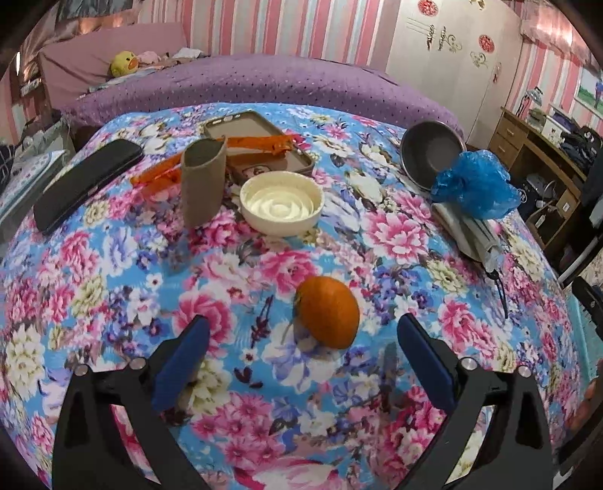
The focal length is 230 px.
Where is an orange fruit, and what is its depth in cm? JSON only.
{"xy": [327, 311], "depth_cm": 10.7}
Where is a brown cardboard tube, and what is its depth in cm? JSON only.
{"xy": [202, 180], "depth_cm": 13.0}
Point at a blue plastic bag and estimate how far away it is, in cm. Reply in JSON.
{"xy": [473, 186], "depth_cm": 15.0}
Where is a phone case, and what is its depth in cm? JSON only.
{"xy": [239, 127], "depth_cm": 25.1}
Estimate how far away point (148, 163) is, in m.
0.198
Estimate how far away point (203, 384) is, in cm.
9.2
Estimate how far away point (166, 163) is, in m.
0.148
